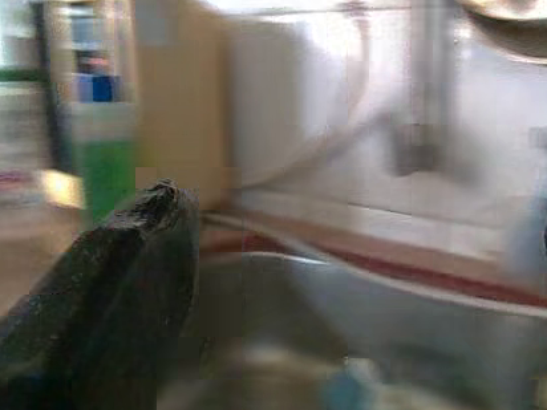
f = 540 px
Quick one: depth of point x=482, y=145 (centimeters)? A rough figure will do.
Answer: 54
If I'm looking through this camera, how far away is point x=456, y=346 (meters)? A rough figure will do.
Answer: 0.51
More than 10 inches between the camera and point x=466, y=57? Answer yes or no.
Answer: Yes
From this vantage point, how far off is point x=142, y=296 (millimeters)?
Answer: 75
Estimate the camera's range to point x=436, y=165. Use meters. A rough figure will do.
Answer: 0.58
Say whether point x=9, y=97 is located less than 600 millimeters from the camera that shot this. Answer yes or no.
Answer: No
